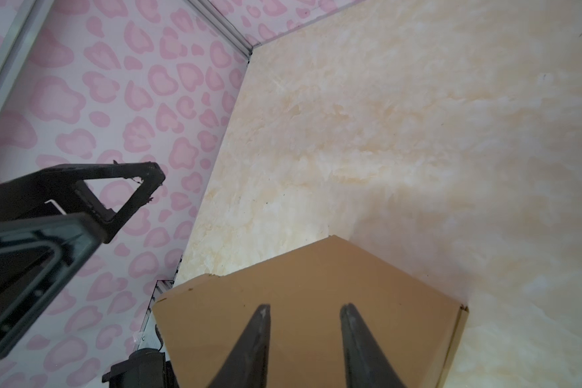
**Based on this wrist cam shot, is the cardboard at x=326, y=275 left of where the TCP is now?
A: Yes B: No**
B

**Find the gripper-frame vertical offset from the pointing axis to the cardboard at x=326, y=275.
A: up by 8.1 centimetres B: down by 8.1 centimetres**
B

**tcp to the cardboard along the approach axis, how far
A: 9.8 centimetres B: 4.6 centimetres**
A

